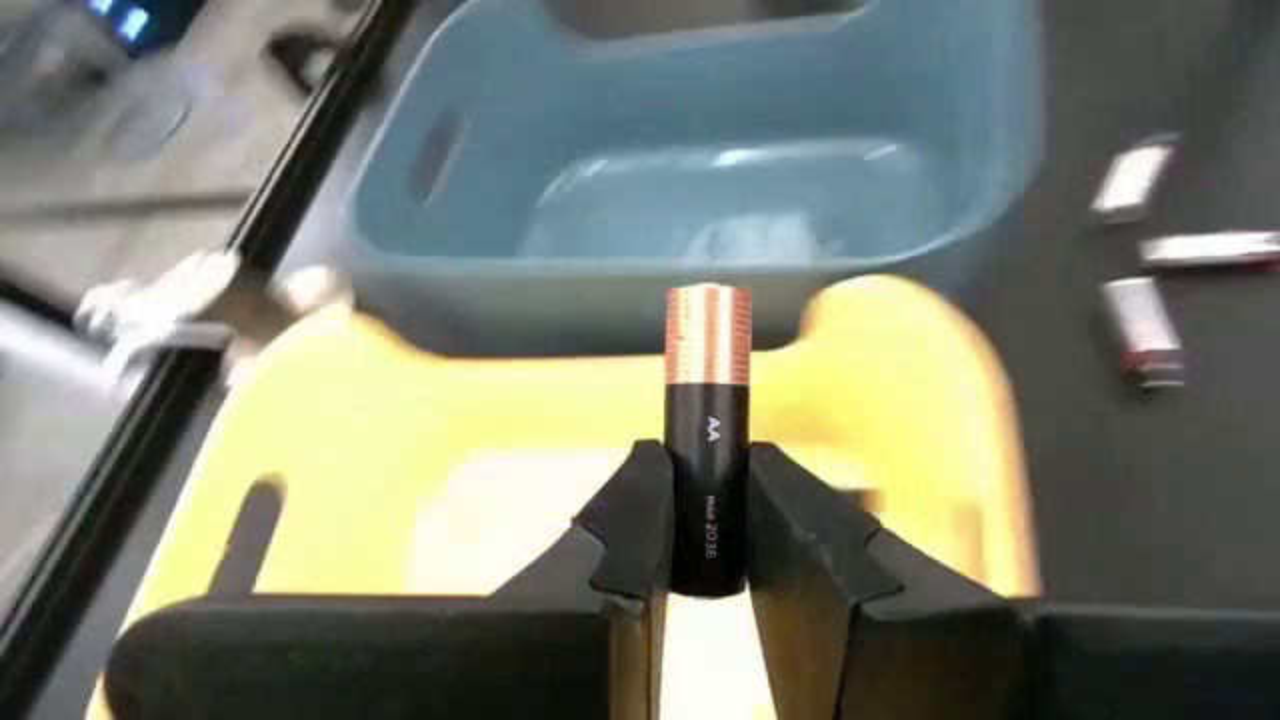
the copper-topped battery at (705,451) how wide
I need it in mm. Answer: About 13 millimetres, judging by the image.
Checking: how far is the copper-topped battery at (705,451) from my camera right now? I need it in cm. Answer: The camera is 9.9 centimetres from the copper-topped battery at (705,451).
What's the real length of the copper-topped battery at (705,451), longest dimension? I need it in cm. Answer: Estimated 4.8 centimetres.
